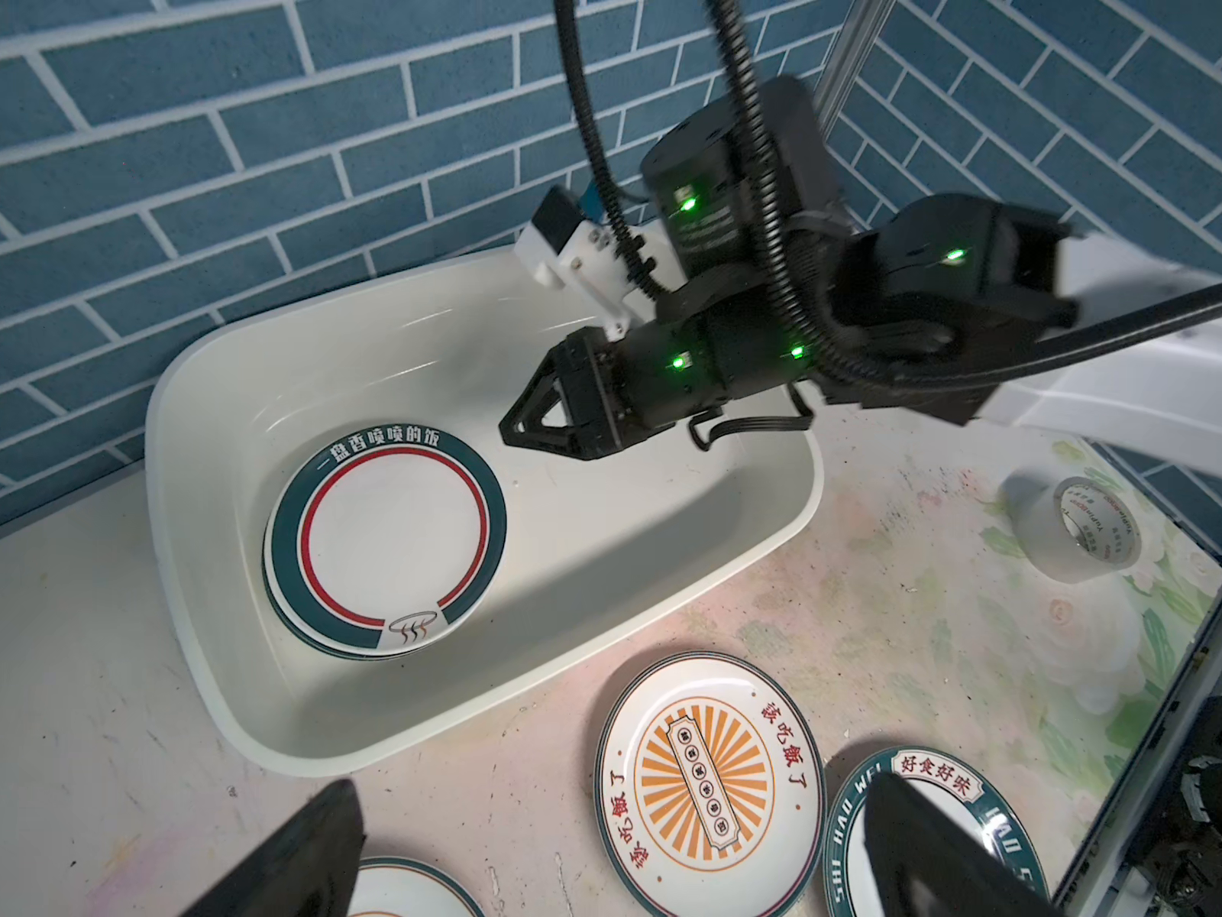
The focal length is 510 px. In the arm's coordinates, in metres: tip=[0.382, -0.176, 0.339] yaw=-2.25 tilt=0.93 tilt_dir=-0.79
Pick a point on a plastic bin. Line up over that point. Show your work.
Plastic bin: pixel (451, 714)
Spot straight below the gripper: (539, 778)
Offset right in the image ≈ -0.057 m
Offset up in the image ≈ 0.035 m
Image right, in the arm's axes = (cos(yaw), sin(yaw)) = (cos(-2.25), sin(-2.25)) = (-0.628, -0.778)
Image up, in the arm's axes = (-sin(yaw), cos(yaw)) = (0.778, -0.628)
Move = offset right × image right + offset up × image up = -0.057 × (-0.628, -0.778) + 0.035 × (0.778, -0.628) = (0.063, 0.022) m
Target = tip + move = (0.382, -0.176) + (0.063, 0.022) = (0.445, -0.154) m
Length of the move = √(0.063² + 0.022²) = 0.067 m
Lined up before the move (within 0.02 m)? 0.067 ≥ 0.02, so no
